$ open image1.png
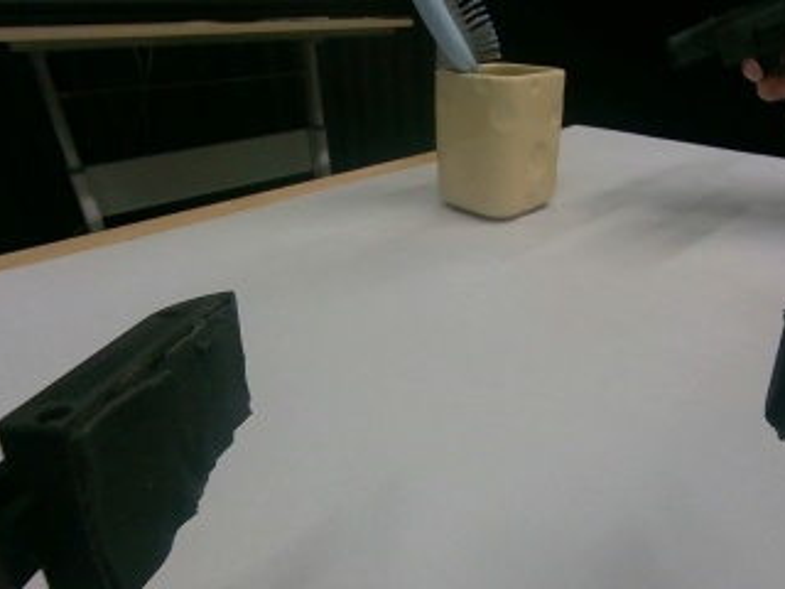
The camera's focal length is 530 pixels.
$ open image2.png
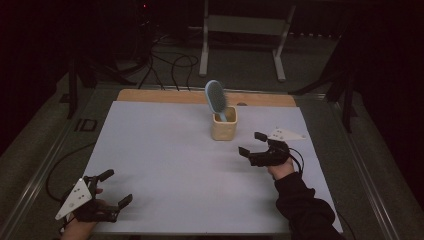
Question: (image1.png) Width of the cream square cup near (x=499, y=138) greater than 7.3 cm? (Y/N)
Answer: Y

